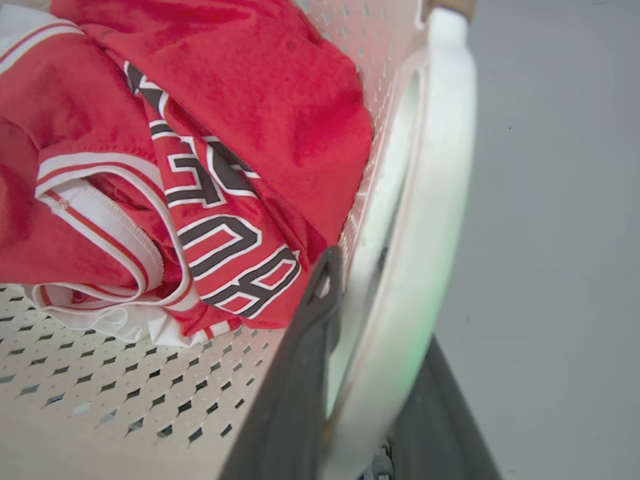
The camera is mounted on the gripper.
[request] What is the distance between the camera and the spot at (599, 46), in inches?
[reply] 12in
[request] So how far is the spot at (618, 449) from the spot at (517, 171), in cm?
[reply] 30cm
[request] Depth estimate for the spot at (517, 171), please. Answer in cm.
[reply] 32cm
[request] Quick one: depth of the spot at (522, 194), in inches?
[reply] 12in
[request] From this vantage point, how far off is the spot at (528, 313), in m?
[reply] 0.31m
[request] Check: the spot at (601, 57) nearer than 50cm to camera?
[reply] yes
